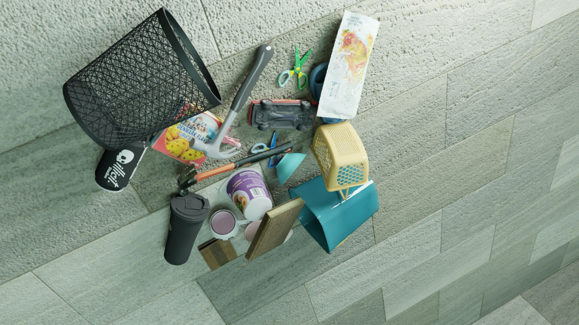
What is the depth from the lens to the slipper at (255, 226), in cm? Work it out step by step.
Edges: (243, 231), (293, 232)
Real size across the line of sight ≈ 15.9 cm
Apparent size = √((293 − 243)² + (232 − 231)²) = 50 px
Focal length ≈ 420 px
Distance = focal length × real size / apparent size = 420 × 15.9 / 50 = 133.6 cm
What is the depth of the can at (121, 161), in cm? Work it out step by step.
Edges: (144, 137), (115, 192)
Real size across the line of sight ≈ 14.5 cm
Apparent size = √((144 − 115)² + (192 − 137)²) = 62 px
Distance = focal length × real size / apparent size = 420 × 14.5 / 62 = 98.2 cm
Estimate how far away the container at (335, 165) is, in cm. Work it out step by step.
Edges: (318, 126), (346, 198)
Real size across the line of sight ≈ 22.2 cm
Apparent size = √((346 − 318)² + (198 − 126)²) = 77 px
Distance = focal length × real size / apparent size = 420 × 22.2 / 77 = 121.1 cm
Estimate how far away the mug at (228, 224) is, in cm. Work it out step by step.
Edges: (209, 221), (251, 221)
Real size across the line of sight ≈ 12.2 cm
Apparent size = 251 − 209 = 42 px
Distance = focal length × real size / apparent size = 420 × 12.2 / 42 = 122.0 cm
